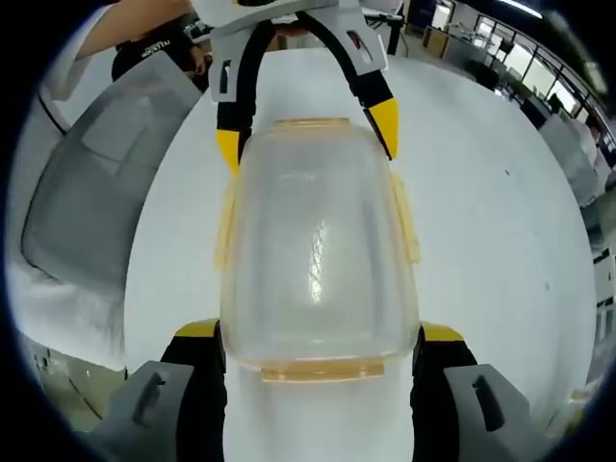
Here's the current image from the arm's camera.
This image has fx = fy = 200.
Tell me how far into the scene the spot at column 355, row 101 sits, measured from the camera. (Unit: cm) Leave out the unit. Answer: 27.9
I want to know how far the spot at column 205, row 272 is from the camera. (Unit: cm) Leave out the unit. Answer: 17.6
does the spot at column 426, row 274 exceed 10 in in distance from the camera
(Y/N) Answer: N
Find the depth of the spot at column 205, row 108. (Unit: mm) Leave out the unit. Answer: 290
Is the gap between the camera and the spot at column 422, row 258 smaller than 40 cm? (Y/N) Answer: Y
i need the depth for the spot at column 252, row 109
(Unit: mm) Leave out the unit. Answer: 135
